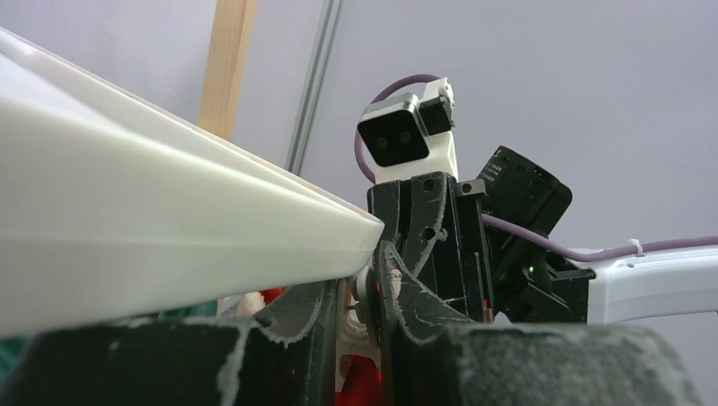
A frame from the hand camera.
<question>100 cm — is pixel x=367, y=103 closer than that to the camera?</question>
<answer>yes</answer>
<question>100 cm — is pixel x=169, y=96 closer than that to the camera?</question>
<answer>yes</answer>
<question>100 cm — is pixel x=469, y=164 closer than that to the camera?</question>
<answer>yes</answer>
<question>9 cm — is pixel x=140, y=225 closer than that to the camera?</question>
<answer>yes</answer>
